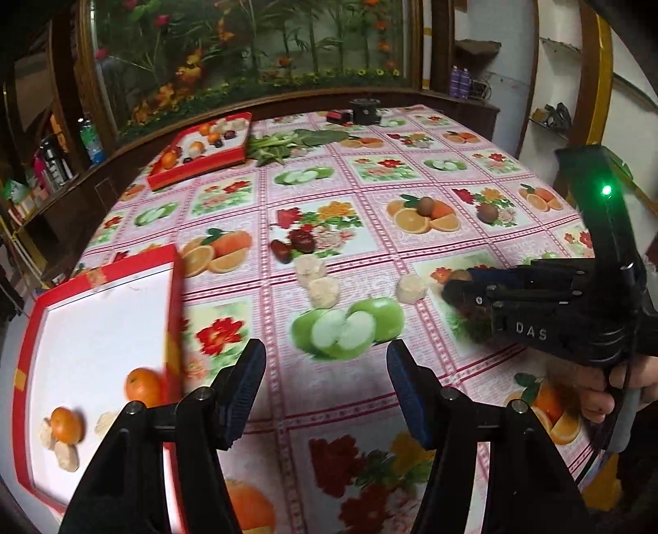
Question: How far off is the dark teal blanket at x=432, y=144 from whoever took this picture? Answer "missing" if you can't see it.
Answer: missing

Question: Which of the spot at pixel x=404, y=455 and the spot at pixel x=488, y=134 is the camera farther from?
Answer: the spot at pixel x=488, y=134

Question: how far away is the red-rimmed white tray at x=173, y=296 from the camera in this shot
Answer "missing" if you can't see it.
Answer: 0.187 meters

